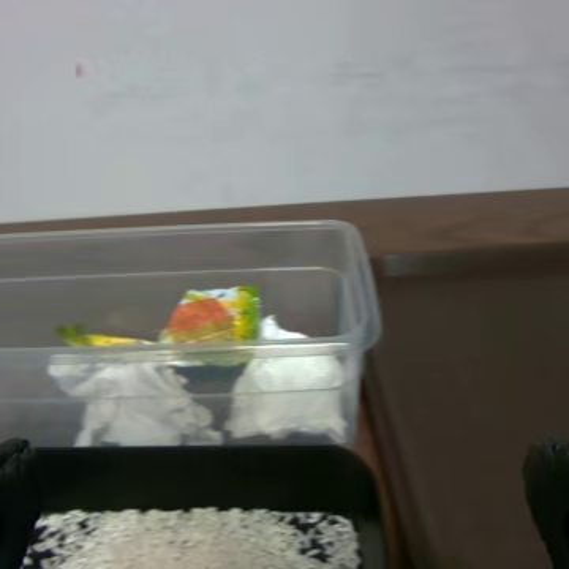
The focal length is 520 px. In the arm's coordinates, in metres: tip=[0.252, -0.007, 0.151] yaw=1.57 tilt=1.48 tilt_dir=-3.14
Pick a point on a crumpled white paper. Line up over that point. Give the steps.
Crumpled white paper: at (286, 394)
Spot straight below the gripper: below the picture
Error right in the picture ≈ -0.002 m
Error up in the picture ≈ 0.131 m
Picture right, in the arm's axes = (cos(yaw), sin(yaw)) = (cos(1.57), sin(1.57)) = (0.001, 1.000)
Picture up, in the arm's axes = (-sin(yaw), cos(yaw)) = (-1.000, 0.001)
Move = error right · picture right + error up · picture up = -0.002 · (0.001, 1.000) + 0.131 · (-1.000, 0.001) = (-0.131, -0.002) m
New position = tip + move = (0.252, -0.007) + (-0.131, -0.002) = (0.121, -0.009) m
Distance to move = √((-0.131)² + (-0.002)²) = 0.131 m
Lined up already (within 0.02 m)? 0.131 ≥ 0.02, so no
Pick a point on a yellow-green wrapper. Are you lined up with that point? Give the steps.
Yellow-green wrapper: at (203, 316)
Spot straight below the gripper: below the picture
Error right in the picture ≈ -0.053 m
Error up in the picture ≈ 0.198 m
Picture right, in the arm's axes = (cos(yaw), sin(yaw)) = (cos(1.57), sin(1.57)) = (0.001, 1.000)
Picture up, in the arm's axes = (-sin(yaw), cos(yaw)) = (-1.000, 0.001)
Move = error right · picture right + error up · picture up = -0.053 · (0.001, 1.000) + 0.198 · (-1.000, 0.001) = (-0.198, -0.053) m
New position = tip + move = (0.252, -0.007) + (-0.198, -0.053) = (0.054, -0.060) m
Distance to move = √((-0.198)² + (-0.053)²) = 0.205 m
Lined up (within 0.02 m)? 0.205 ≥ 0.02, so no
